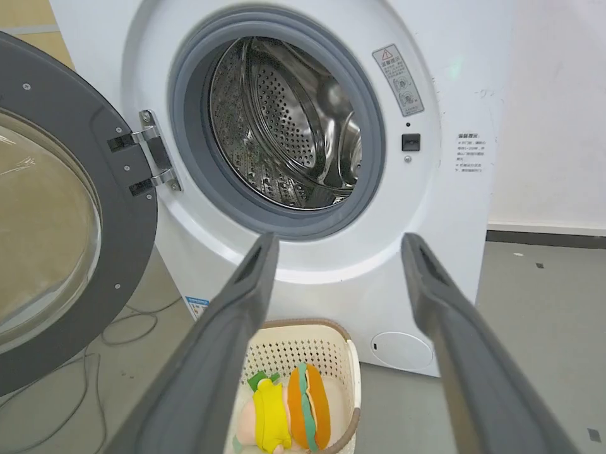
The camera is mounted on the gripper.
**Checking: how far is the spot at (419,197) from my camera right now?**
41.3cm.

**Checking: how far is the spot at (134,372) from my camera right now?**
78.3cm.

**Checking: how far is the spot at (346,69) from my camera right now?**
36.5cm.

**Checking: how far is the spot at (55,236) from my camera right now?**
45.6cm.

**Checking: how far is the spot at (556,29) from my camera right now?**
60.4cm.

